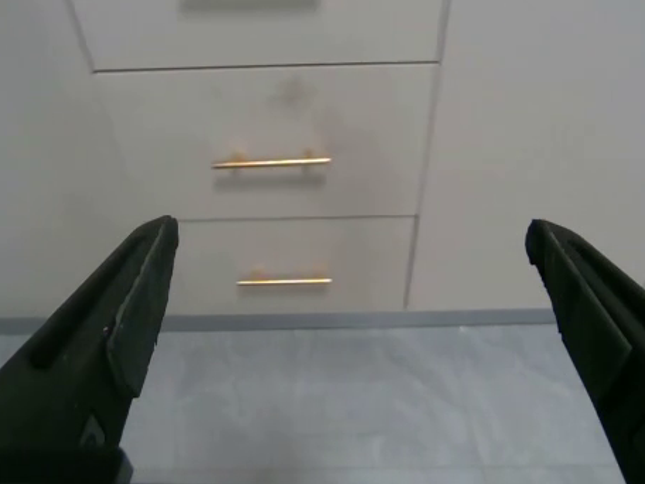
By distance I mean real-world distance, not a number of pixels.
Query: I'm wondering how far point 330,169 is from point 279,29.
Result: 6.5 inches
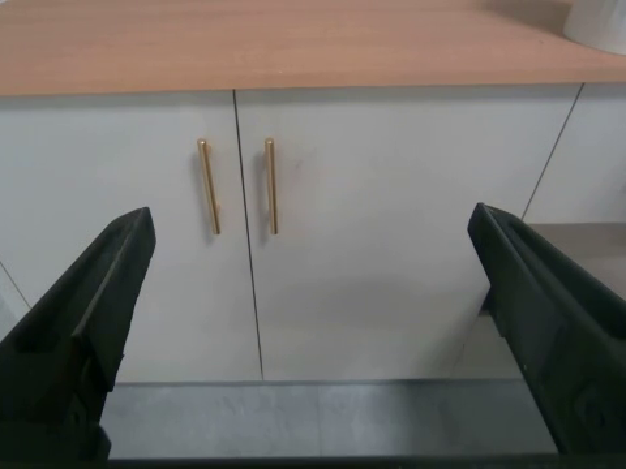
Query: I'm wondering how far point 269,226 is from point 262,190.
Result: 2.1 inches
